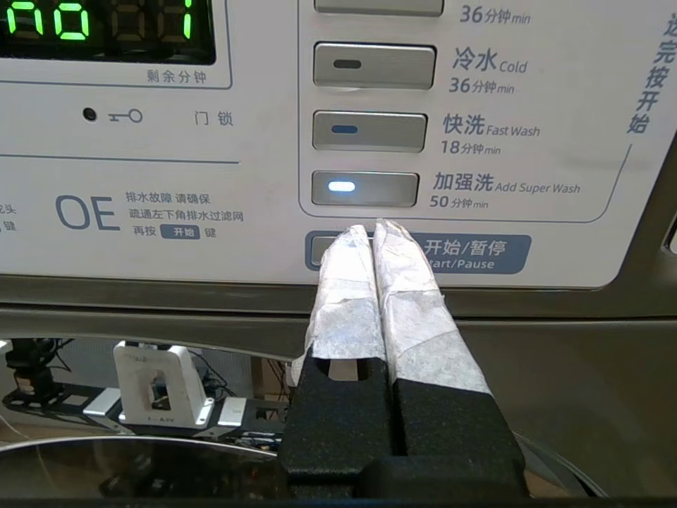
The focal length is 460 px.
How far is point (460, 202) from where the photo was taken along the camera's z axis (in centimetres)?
13.4

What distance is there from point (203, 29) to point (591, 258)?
0.131m

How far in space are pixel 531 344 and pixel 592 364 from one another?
28mm

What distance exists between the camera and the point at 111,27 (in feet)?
0.359

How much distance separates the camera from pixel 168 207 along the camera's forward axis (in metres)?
0.133

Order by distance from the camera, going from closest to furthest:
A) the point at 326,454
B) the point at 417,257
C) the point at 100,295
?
the point at 326,454 → the point at 417,257 → the point at 100,295

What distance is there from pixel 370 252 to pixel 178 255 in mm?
61

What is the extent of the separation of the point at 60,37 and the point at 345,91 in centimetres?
7.0

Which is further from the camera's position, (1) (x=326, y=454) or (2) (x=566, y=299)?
(2) (x=566, y=299)

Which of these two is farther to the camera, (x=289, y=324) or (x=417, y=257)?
(x=289, y=324)

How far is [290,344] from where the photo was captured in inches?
6.29

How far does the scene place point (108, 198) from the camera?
0.131m

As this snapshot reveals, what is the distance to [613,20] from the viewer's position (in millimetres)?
111

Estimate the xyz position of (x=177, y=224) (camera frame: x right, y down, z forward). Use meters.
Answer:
(-0.047, -0.009, 0.135)

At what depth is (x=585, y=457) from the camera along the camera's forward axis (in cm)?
19.6

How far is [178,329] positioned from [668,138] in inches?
6.21

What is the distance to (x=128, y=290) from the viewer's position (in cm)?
14.7

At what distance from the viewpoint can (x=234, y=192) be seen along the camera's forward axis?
0.130 meters

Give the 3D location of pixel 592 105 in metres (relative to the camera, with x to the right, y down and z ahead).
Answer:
(0.067, -0.039, 0.121)

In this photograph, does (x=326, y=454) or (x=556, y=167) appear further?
(x=556, y=167)

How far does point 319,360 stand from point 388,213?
6.2cm

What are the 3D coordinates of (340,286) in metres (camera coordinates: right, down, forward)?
(0.001, 0.007, 0.102)

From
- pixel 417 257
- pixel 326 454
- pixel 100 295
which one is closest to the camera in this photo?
pixel 326 454
